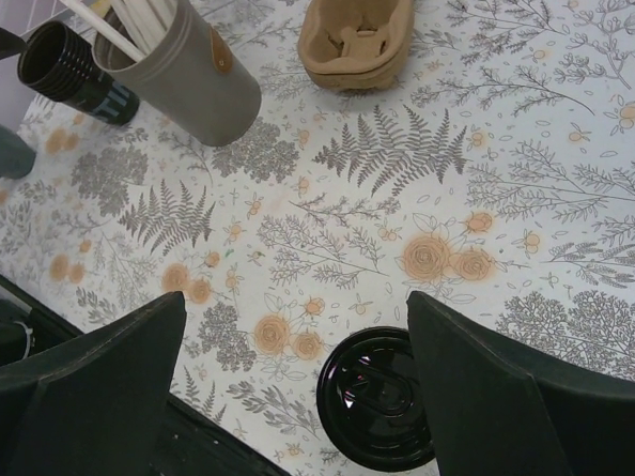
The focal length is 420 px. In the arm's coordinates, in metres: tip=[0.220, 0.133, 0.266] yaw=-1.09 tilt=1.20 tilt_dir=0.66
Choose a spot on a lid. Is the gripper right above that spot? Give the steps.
Lid: at (370, 409)
Where the gripper would land: (389, 335)
Error right in the image ≈ -0.018 m
Error up in the image ≈ -0.047 m
Image right, in the arm's axes = (cos(yaw), sin(yaw)) = (cos(-1.09), sin(-1.09)) = (0.462, -0.887)
Image up, in the arm's axes = (-sin(yaw), cos(yaw)) = (0.887, 0.462)
Move = error right · image right + error up · image up = -0.018 · (0.462, -0.887) + (-0.047) · (0.887, 0.462) = (-0.050, -0.006) m
Goal = tip + move = (0.220, 0.133) + (-0.050, -0.006) = (0.170, 0.127) m
Length of the move = √((-0.050)² + (-0.006)²) = 0.050 m
Lined up (within 0.02 m)? 0.050 ≥ 0.02, so no
